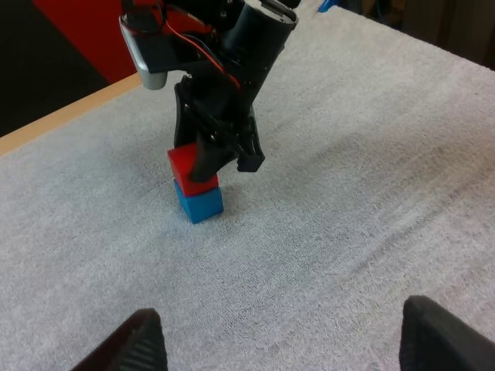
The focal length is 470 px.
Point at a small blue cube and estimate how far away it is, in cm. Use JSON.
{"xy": [205, 205], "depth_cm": 49.3}
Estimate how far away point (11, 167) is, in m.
0.593
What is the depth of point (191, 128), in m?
0.436
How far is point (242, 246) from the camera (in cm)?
48.3
